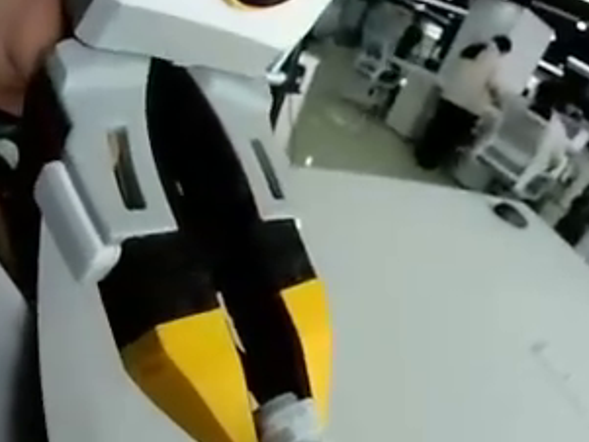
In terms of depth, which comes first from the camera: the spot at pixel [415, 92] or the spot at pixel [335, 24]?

Looking at the spot at pixel [415, 92] and the spot at pixel [335, 24], what sits nearer the lens is the spot at pixel [415, 92].

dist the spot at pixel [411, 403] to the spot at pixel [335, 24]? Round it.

The 3D distance between the spot at pixel [411, 403] and the spot at pixel [335, 24] comes to 575 cm.

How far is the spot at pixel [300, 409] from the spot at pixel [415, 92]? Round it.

From the spot at pixel [300, 409] to the spot at pixel [415, 92] it is 429 cm.

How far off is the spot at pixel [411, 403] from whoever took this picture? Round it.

The estimated depth of the spot at pixel [411, 403] from the camera is 35 cm.

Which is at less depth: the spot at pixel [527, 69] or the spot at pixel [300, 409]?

Looking at the spot at pixel [527, 69] and the spot at pixel [300, 409], the camera sits closer to the spot at pixel [300, 409].

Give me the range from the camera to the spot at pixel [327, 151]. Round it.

The range from the camera to the spot at pixel [327, 151] is 311 cm.

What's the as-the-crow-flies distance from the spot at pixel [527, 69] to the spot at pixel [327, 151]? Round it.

The actual distance between the spot at pixel [527, 69] and the spot at pixel [327, 151] is close to 316 cm.

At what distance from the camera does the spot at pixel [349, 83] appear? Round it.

Looking through the camera, the spot at pixel [349, 83] is about 489 cm away.

